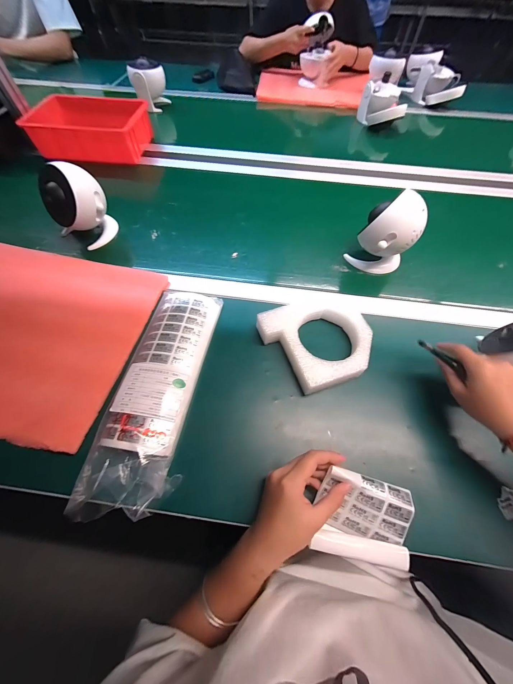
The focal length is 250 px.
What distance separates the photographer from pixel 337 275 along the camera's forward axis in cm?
51.3

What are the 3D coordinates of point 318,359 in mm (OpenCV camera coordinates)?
(94, 27, 375)

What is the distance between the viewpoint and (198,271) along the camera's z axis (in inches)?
19.59

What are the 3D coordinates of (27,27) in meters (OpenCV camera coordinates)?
(-1.019, -1.400, 1.100)

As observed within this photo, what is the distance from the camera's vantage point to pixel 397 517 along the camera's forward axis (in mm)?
284

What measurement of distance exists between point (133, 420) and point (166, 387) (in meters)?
0.060

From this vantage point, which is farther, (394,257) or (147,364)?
(394,257)

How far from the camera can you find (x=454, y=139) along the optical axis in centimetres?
95.5

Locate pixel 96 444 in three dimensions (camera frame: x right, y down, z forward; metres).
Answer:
(-0.219, 0.140, 0.337)

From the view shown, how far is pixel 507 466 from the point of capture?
0.332m

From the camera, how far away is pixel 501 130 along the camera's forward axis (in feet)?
2.910

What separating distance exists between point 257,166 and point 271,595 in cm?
90.5

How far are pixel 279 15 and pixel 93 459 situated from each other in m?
2.734

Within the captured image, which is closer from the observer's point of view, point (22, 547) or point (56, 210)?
point (56, 210)

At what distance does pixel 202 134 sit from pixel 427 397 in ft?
4.161

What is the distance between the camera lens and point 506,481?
0.331 m

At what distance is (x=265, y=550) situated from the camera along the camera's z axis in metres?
0.262

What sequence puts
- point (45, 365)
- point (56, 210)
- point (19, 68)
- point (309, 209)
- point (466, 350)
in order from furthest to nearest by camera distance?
1. point (19, 68)
2. point (309, 209)
3. point (56, 210)
4. point (45, 365)
5. point (466, 350)

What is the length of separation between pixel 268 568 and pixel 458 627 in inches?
7.06

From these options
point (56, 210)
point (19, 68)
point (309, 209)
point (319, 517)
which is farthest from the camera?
point (19, 68)

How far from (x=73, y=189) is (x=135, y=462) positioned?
0.497 meters

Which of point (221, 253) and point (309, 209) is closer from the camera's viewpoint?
point (221, 253)

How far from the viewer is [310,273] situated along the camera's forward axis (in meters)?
0.520
